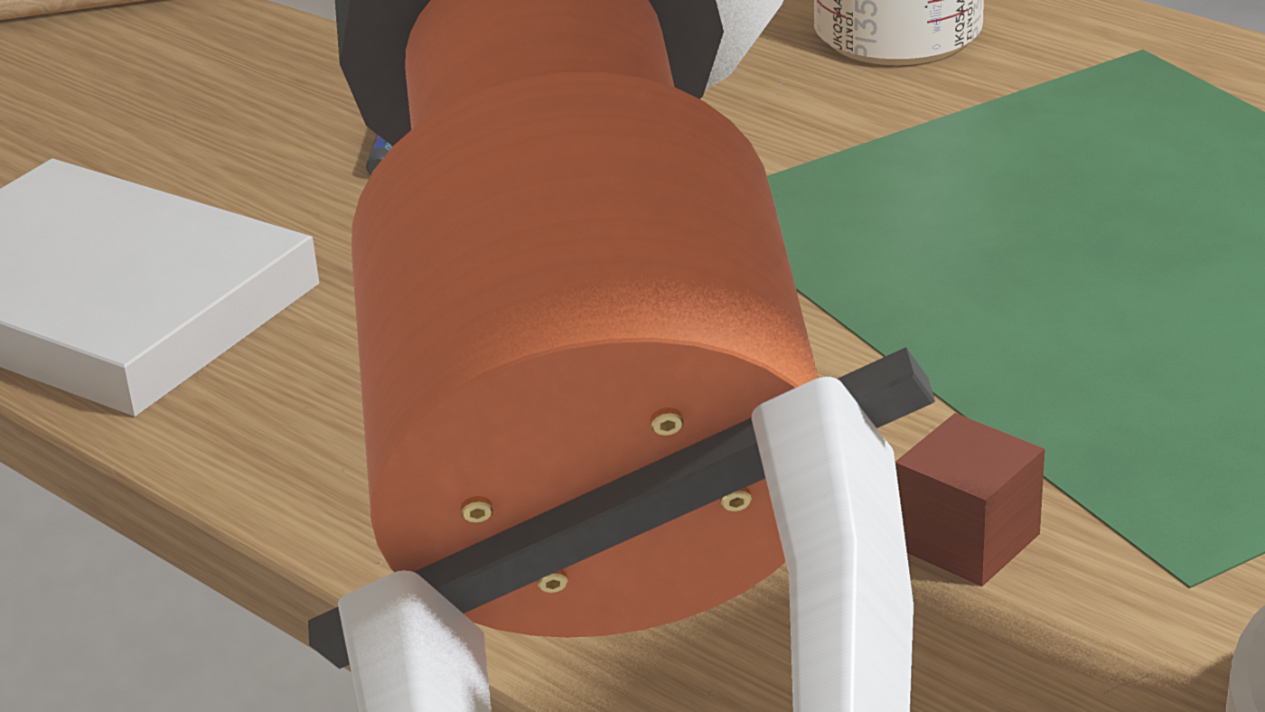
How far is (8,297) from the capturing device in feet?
2.695

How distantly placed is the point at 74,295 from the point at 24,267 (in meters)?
0.032

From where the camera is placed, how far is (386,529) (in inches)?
13.92

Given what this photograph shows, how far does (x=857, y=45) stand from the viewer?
0.989 m

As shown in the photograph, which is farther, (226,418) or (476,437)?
(226,418)

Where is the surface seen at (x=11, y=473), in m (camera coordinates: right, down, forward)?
(-0.549, 0.103, 1.989)

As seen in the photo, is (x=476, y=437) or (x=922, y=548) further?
(x=922, y=548)

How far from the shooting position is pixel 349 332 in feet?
2.725

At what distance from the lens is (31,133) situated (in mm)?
982

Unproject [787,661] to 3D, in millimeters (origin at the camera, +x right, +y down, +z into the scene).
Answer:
(46, 90, 664)

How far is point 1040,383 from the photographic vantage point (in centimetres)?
77.7

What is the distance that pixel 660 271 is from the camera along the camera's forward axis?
13.38 inches

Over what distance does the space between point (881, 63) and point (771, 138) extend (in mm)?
83

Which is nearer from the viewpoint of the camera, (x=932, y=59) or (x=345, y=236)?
(x=345, y=236)

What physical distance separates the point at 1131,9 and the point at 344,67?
0.674m

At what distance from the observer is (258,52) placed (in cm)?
104.0

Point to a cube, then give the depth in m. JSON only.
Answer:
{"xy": [969, 498], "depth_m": 0.674}

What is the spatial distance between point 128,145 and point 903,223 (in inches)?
13.26
